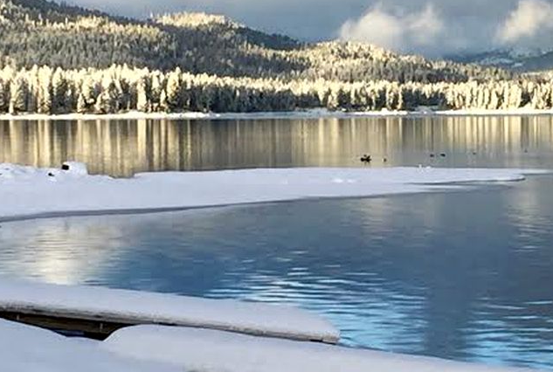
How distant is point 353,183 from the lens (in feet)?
219

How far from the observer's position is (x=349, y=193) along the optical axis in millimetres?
60894

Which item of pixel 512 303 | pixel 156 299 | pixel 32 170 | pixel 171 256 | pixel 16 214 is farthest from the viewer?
pixel 32 170

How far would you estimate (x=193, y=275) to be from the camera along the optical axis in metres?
34.5

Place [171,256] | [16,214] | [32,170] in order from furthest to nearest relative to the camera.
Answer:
[32,170] > [16,214] > [171,256]

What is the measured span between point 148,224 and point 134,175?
25.1m

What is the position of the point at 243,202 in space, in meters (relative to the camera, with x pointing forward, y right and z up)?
(56.46, -1.70, -0.83)

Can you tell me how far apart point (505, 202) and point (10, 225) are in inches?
984

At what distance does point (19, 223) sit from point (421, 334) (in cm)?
2616

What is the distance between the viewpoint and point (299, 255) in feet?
128

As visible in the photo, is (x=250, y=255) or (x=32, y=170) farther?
(x=32, y=170)

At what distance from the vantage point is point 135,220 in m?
49.1

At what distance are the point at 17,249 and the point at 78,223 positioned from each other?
8031 mm

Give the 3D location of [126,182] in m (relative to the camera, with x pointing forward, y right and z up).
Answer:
(61.78, -8.38, 0.17)

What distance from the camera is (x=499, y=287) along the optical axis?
32.4 meters

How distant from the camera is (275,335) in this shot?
52.5 feet

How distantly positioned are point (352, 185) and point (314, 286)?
110ft

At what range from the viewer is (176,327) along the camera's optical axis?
50.9 ft

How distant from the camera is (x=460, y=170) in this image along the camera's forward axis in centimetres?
7774

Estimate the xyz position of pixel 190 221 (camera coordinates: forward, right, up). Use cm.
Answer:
(4879, -378, -156)

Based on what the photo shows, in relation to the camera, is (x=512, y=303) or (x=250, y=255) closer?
(x=512, y=303)

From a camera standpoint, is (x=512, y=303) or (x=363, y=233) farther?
(x=363, y=233)

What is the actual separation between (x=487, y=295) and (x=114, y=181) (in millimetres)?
34530
